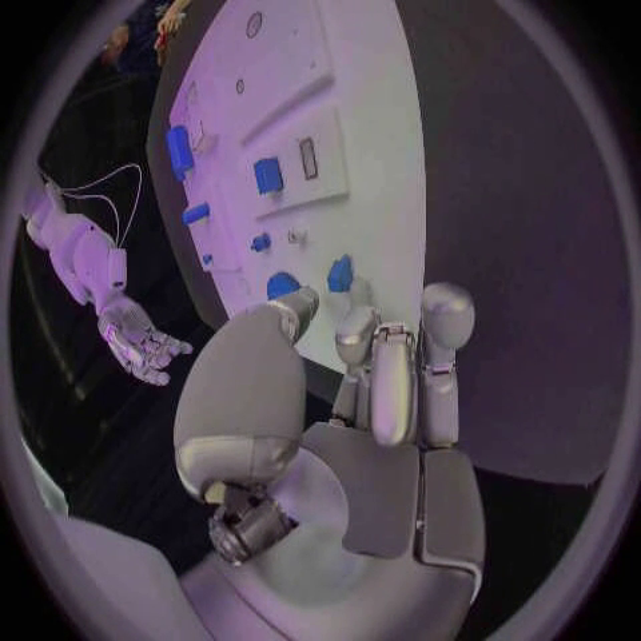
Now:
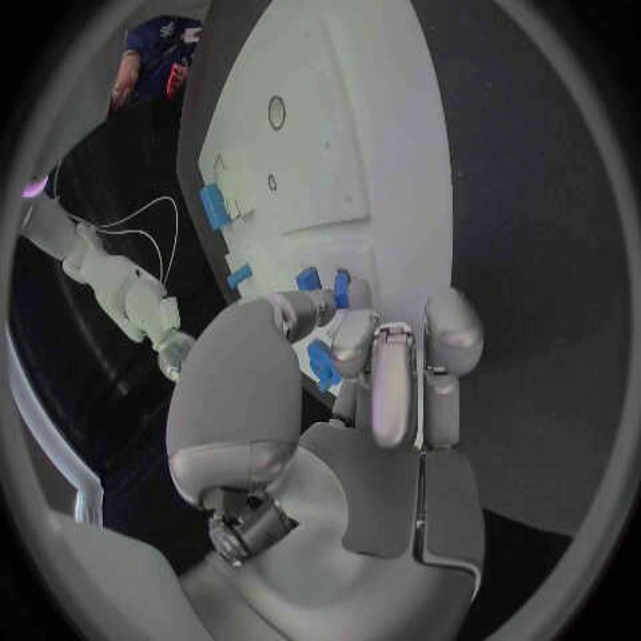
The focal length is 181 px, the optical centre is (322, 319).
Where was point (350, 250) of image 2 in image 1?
[313, 116]
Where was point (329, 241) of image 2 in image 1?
[291, 124]
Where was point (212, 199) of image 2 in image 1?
[178, 141]
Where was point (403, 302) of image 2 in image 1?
[372, 160]
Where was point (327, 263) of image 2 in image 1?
[288, 144]
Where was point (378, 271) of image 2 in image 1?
[342, 134]
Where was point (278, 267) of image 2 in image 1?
[237, 188]
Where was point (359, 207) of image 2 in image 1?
[323, 70]
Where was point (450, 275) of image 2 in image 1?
[418, 114]
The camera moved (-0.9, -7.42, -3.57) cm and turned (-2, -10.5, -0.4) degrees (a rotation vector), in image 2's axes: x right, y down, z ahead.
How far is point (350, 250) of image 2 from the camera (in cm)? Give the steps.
In image 1: (313, 116)
Lens distortion: too large to triangulate
Depth by eye ≈ 12.4 cm
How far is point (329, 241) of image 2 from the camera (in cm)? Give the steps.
In image 1: (291, 124)
Lens distortion: too large to triangulate
Depth by eye ≈ 14.2 cm
